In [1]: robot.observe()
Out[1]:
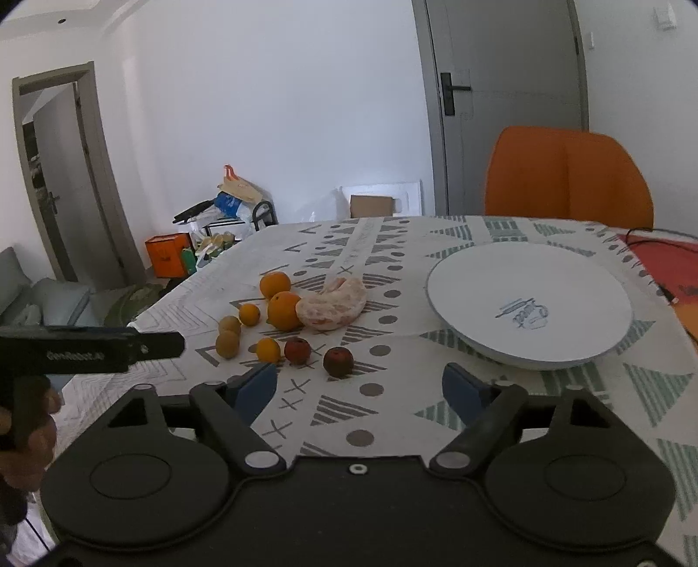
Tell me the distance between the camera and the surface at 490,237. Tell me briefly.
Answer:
Roughly 17.7 inches.
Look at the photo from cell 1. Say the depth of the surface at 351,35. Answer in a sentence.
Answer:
The surface at 351,35 sits about 52.5 inches away.
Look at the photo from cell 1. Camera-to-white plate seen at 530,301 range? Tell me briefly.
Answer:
Around 12.0 inches.
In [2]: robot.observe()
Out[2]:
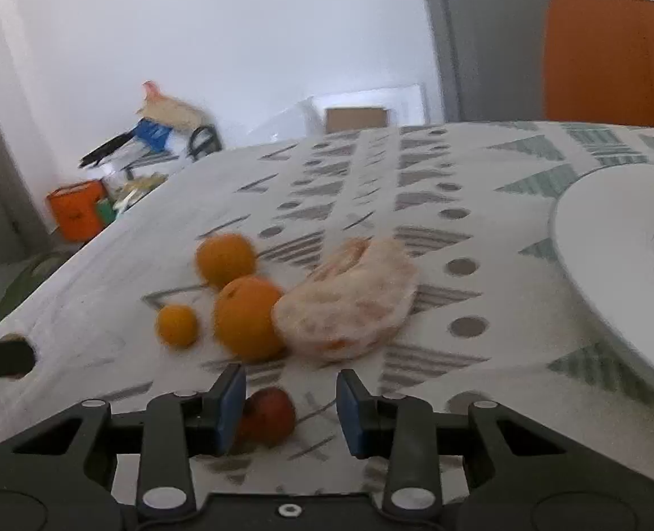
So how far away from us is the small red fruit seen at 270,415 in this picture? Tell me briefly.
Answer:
6.0 inches, roughly.
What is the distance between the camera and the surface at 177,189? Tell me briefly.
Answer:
Around 17.6 inches.
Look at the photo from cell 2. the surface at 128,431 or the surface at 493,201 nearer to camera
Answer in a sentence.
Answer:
The surface at 128,431 is nearer the lens.
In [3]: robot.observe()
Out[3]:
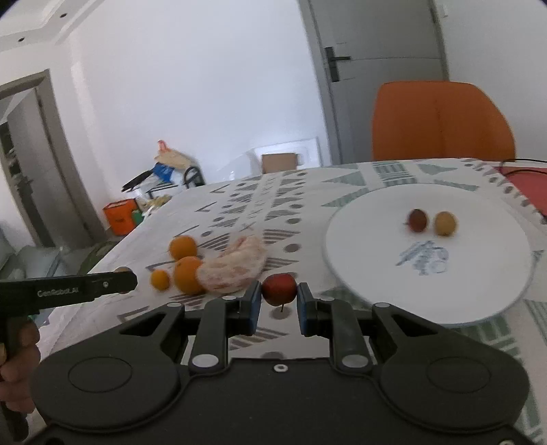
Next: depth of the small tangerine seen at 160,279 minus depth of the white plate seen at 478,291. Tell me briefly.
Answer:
Around 4.3 inches, I think.
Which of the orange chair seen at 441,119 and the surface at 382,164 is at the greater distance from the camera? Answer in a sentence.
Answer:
I'd go with the orange chair seen at 441,119.
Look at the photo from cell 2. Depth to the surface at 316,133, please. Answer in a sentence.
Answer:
I'd say 62.2 inches.
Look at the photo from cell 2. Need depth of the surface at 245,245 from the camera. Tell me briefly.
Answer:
About 9.9 inches.
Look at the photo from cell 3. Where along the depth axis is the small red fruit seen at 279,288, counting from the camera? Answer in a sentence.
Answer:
I'd say 4.9 inches.
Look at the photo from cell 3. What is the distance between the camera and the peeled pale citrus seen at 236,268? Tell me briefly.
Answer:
Estimated at 9.9 inches.
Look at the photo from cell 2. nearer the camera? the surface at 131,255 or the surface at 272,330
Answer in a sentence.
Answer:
The surface at 272,330 is nearer.
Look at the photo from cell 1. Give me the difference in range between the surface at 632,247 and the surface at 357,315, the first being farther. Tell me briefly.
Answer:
By about 2.3 inches.
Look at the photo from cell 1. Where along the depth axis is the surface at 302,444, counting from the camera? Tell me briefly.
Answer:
About 8.2 inches.
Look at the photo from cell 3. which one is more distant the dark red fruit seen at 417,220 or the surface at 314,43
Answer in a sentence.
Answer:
The surface at 314,43 is farther.
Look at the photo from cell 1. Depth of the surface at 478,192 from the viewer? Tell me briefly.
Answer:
Depth: 63.3 inches.
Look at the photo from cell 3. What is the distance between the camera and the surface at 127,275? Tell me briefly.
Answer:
Roughly 6.8 inches from the viewpoint.
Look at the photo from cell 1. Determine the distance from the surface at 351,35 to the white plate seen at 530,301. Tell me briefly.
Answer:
Close to 67.1 inches.
